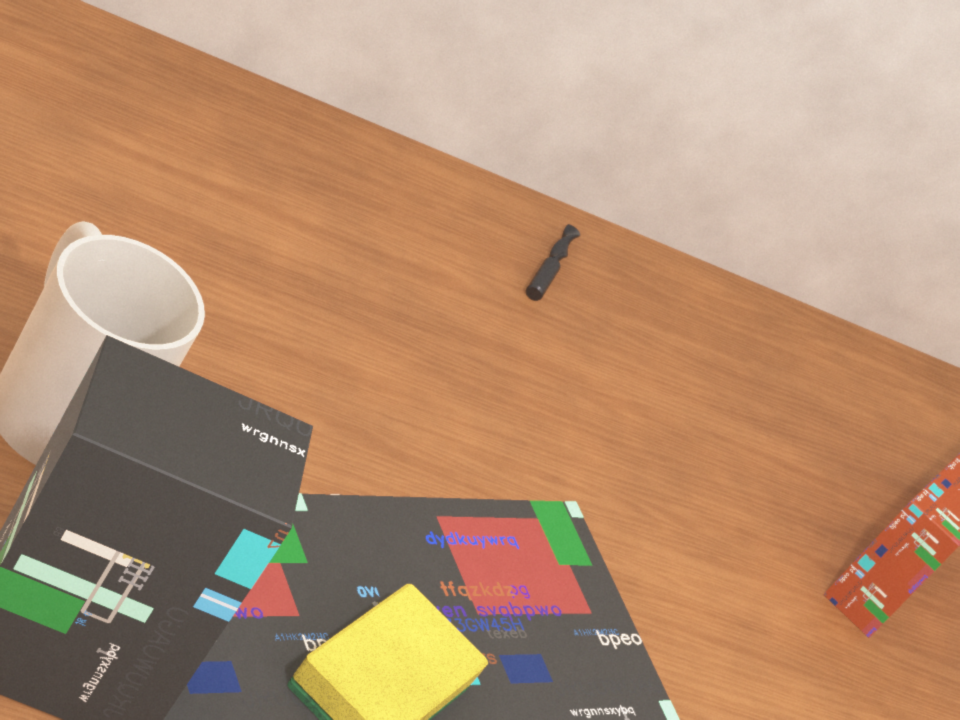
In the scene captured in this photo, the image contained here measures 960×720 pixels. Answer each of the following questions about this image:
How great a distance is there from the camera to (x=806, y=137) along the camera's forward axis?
4.621ft

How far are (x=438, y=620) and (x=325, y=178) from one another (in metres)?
0.365

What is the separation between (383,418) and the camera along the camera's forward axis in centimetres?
119.6

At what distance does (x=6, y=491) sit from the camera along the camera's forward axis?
1024mm

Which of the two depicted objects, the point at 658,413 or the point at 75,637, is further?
the point at 658,413

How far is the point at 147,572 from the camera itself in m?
0.883

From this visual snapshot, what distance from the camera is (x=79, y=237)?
1060 mm

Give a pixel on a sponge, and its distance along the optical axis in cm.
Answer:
[389, 664], 103.0 cm

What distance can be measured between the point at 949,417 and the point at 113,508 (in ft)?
2.599

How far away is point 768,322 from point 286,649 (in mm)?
541

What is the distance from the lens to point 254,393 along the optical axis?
3.800 feet

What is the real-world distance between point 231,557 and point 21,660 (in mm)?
120

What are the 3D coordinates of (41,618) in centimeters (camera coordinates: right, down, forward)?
(-18.7, 11.0, 90.6)

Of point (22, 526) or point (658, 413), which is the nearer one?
point (22, 526)

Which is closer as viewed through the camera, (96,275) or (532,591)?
(96,275)

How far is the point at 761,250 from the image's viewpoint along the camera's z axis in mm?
1472

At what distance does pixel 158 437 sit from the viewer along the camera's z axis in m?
0.858

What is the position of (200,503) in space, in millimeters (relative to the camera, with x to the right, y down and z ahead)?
(-112, 58, 856)
